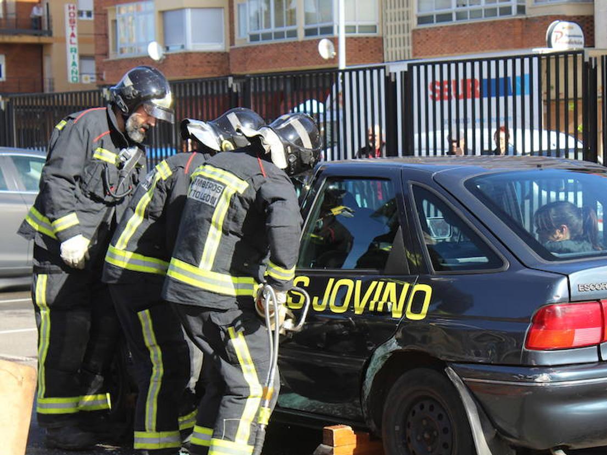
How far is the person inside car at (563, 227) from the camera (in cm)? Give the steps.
Opposite edges: (534, 227), (597, 227)
Physical size: about 29.9 cm
Size in the image = 597 - 534 = 63 px
Focal length: about 1110 px
Depth = focal length * physical size / size in the image = 1110 * 29.9 / 63 = 526.8 cm
